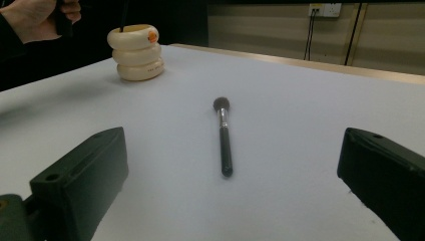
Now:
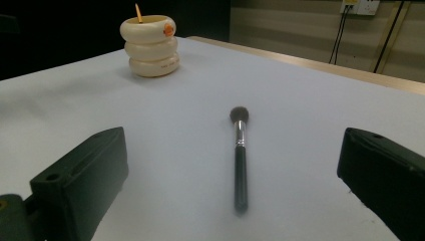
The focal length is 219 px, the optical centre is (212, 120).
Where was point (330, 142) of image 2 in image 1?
[298, 119]
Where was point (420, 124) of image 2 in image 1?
[369, 100]
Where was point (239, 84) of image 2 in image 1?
[219, 81]
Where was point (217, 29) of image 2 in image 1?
[196, 37]
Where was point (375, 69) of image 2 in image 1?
[345, 63]
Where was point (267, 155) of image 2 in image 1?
[246, 133]
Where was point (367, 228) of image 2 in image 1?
[326, 176]
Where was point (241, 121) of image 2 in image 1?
[223, 108]
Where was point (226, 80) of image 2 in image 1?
[207, 79]
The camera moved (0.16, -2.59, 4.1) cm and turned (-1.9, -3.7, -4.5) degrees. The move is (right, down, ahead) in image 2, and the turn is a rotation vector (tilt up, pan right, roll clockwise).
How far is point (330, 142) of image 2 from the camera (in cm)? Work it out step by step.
In image 1: (298, 119)
Lens distortion: small
Corrected for the turn = (298, 119) rotated by (1.9, 3.7, 4.5) degrees = (315, 119)
Disparity in y = 119 - 142 = -23 px
Pixels from centre = 119 - 120 = -1 px
Depth = (focal length * move down - pixels from centre * move ahead) / disparity = (219 * (-2.59) - (-1) * 4.1) / (-23) = (-567.21 - (-4.1)) / (-23) = -563.11 / (-23) = 24.5 cm
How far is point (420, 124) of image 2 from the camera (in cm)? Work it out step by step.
In image 1: (369, 100)
Lens distortion: small
Corrected for the turn = (369, 100) rotated by (1.9, 3.7, 4.5) degrees = (393, 105)
Disparity in x = 393 - 420 = -27 px
Pixels from centre = 393 - 212 = 181 px
Depth = (focal length * move right - pixels from centre * move ahead) / disparity = (219 * 0.16 - 181 * 4.1) / (-27) = (35.04 - 742.1) / (-27) = -707.06 / (-27) = 26.2 cm
